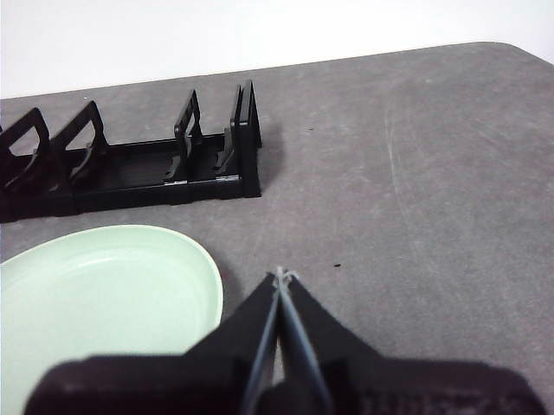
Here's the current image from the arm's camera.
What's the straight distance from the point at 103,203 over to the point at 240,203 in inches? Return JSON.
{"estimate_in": 5.3}

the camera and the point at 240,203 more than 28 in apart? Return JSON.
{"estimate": false}

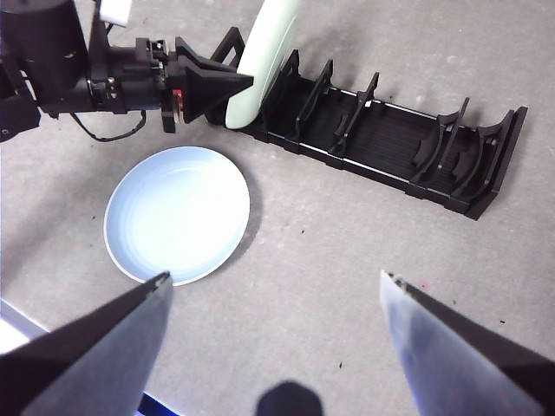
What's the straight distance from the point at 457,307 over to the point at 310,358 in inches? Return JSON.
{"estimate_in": 7.0}

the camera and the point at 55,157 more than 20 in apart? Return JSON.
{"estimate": true}

